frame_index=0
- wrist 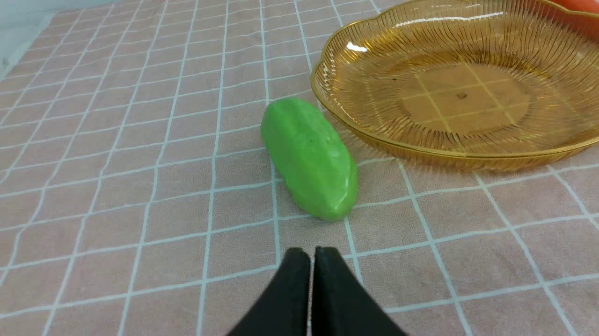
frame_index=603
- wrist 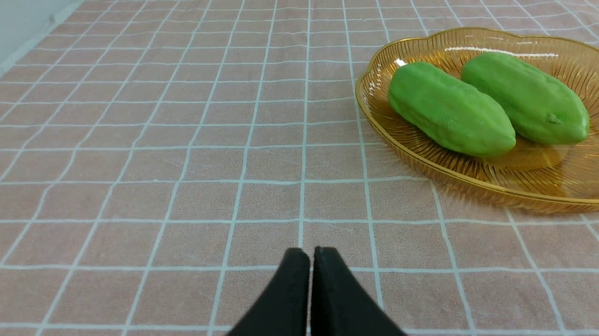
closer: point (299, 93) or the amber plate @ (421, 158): the amber plate @ (421, 158)
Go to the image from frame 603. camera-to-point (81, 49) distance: 0.504m
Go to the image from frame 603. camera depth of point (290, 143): 0.354m
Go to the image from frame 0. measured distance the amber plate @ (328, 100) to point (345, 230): 0.114m
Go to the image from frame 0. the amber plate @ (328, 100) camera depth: 0.336m
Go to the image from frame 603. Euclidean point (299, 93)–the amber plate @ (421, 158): 0.176m
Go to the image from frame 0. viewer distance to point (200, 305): 0.249m
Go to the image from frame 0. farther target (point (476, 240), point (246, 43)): point (246, 43)
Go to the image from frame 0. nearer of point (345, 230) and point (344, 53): point (345, 230)
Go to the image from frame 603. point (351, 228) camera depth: 0.283m
